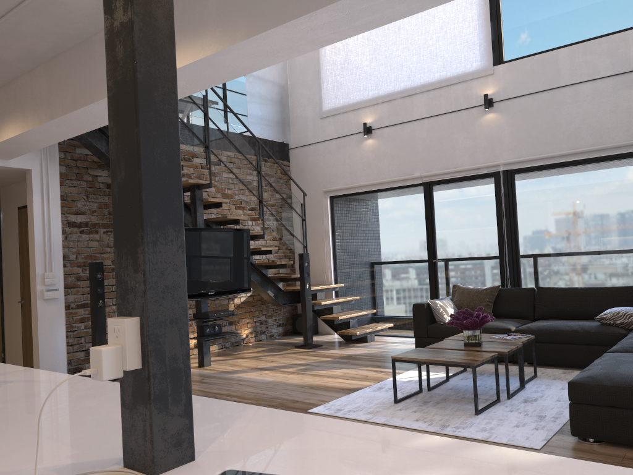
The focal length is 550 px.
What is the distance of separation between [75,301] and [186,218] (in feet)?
4.88

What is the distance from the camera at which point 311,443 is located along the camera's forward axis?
1152mm

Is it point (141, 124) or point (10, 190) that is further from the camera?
point (10, 190)

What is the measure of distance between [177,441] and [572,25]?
6.54 metres

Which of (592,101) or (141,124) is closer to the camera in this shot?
(141,124)

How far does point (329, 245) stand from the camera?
26.6 feet

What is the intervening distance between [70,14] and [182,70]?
85 centimetres

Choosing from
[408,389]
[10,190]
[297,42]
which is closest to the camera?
[297,42]

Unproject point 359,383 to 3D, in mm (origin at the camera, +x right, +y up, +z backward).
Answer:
(376, -1206, -4798)

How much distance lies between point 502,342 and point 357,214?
3753 mm

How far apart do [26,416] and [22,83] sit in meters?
3.61

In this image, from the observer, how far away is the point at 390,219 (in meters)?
7.53

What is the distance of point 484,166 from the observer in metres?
6.60

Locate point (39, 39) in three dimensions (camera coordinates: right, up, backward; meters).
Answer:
(-1.85, 1.38, -3.66)

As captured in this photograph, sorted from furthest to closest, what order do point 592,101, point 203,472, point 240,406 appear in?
point 592,101
point 240,406
point 203,472

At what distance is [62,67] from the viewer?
3.90 metres

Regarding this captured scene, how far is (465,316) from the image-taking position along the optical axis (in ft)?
14.2

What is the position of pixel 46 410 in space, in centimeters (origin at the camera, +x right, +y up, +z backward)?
(-77, -47, -155)

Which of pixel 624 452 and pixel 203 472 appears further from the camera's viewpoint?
pixel 624 452

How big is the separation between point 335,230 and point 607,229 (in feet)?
11.8

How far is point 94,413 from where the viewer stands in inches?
59.0

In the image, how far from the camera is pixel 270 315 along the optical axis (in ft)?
26.3

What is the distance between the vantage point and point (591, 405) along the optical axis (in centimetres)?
301
